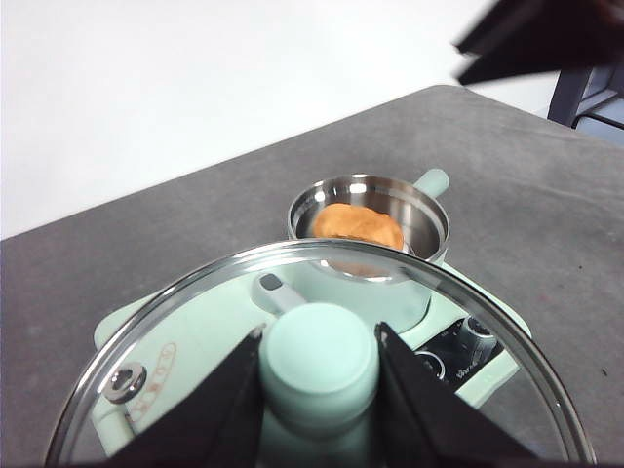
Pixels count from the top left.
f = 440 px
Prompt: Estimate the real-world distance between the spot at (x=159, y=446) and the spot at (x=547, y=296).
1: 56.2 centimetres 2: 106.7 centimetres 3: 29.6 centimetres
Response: 1

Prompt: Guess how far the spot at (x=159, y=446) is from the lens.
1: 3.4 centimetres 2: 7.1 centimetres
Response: 2

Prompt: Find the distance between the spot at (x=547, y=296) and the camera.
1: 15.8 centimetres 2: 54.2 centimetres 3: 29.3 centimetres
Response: 2

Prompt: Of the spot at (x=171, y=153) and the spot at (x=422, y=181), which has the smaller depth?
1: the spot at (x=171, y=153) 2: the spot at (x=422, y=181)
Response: 2

